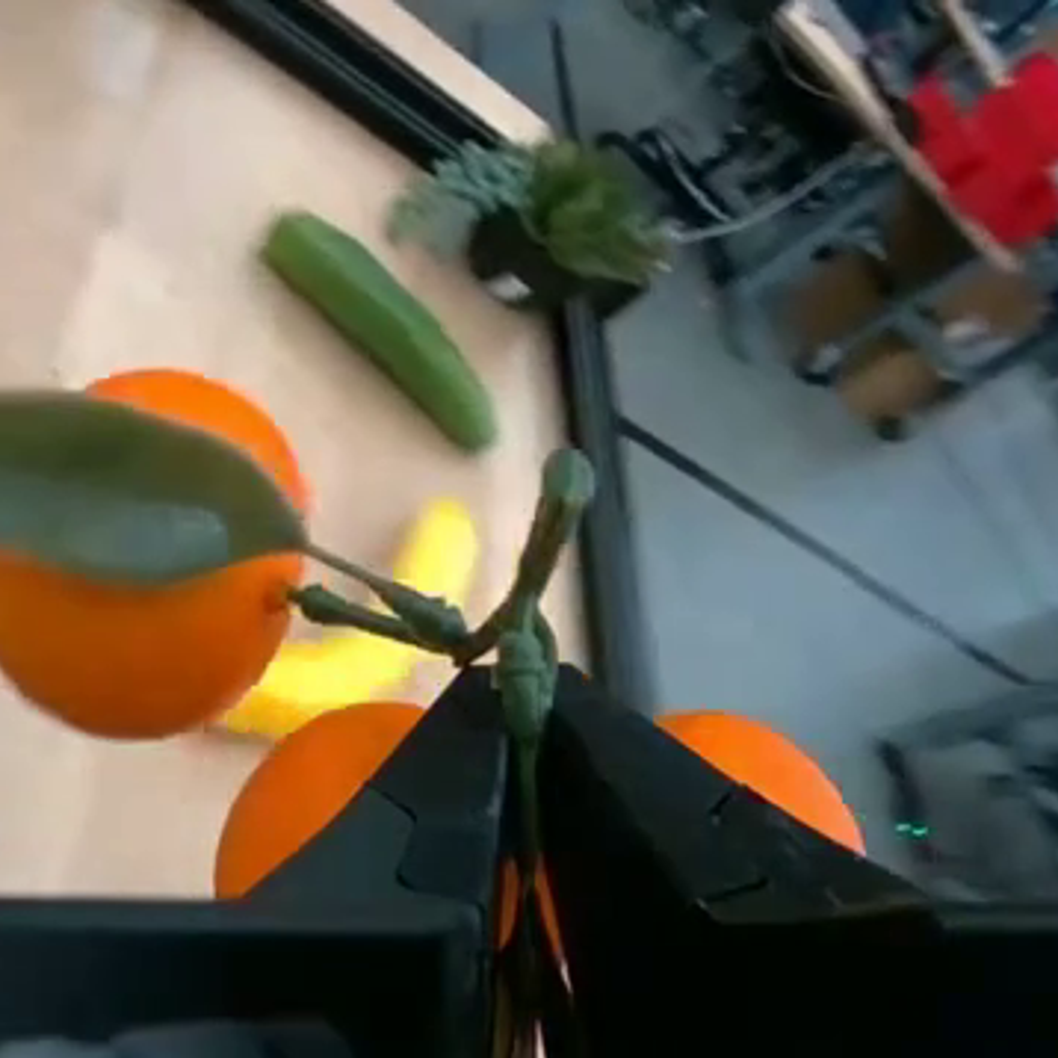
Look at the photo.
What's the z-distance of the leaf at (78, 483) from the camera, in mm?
I'd estimate 99 mm.
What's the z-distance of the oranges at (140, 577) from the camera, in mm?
I'd estimate 102 mm.
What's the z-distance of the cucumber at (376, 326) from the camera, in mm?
I'd estimate 492 mm.
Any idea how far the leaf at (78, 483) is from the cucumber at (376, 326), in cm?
Around 40.7 cm.
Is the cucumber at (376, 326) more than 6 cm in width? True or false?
False.
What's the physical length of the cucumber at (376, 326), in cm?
It's about 15.6 cm long.
